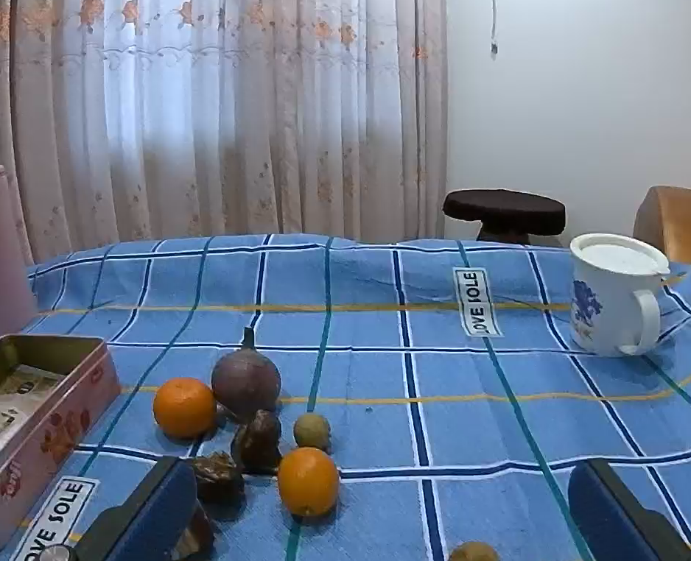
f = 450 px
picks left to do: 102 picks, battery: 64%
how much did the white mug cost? can't tell from the photo
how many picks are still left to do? 102 picks
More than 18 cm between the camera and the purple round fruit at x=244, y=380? Yes
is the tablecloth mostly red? no, it's mostly blue
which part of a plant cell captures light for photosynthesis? the chloroplast
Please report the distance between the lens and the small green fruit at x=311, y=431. Approximately 27.5 cm
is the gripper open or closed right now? it's open
